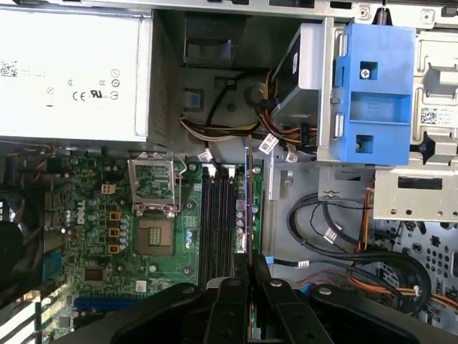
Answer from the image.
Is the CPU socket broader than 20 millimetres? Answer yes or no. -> yes
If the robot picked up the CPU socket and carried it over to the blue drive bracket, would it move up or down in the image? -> up
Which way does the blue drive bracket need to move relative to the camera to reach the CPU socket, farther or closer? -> farther
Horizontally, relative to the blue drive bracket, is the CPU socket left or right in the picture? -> left
